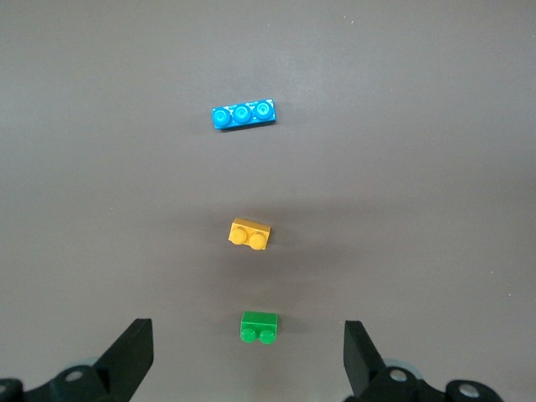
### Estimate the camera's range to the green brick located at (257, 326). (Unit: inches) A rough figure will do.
22 in

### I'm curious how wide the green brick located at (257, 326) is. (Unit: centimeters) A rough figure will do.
4 cm

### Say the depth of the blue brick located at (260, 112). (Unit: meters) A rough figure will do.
0.47 m

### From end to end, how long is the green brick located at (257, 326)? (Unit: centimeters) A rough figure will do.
6 cm

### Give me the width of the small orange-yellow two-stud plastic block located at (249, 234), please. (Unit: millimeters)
39 mm

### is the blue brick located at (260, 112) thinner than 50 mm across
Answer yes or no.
yes

